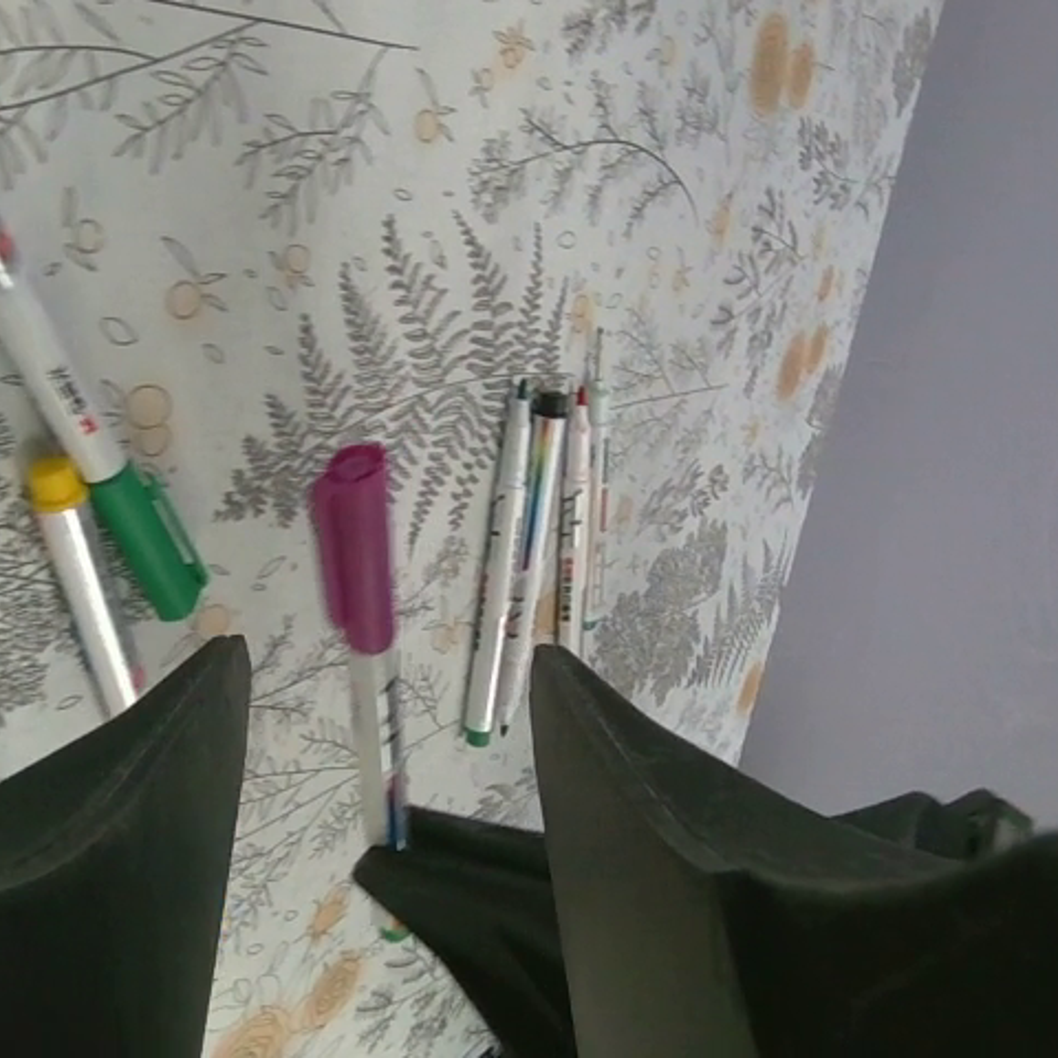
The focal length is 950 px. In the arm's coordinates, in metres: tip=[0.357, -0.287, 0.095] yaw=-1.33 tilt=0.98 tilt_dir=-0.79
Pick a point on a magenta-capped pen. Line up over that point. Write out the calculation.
Magenta-capped pen: pixel (353, 483)
Where the gripper would land: (98, 534)
Gap right in the picture ≈ 0.015 m
Gap up in the picture ≈ 0.019 m
Picture right, in the arm's axes = (cos(yaw), sin(yaw)) = (cos(-1.33), sin(-1.33)) = (0.238, -0.971)
Picture up, in the arm's axes = (-sin(yaw), cos(yaw)) = (0.971, 0.238)
Move = gap right × picture right + gap up × picture up = 0.015 × (0.238, -0.971) + 0.019 × (0.971, 0.238) = (0.022, -0.010) m
Target = tip + move = (0.357, -0.287) + (0.022, -0.010) = (0.379, -0.297) m
Distance to move = √(0.022² + (-0.010)²) = 0.024 m
Lined up before the move (within 0.02 m)? 0.024 ≥ 0.02, so no
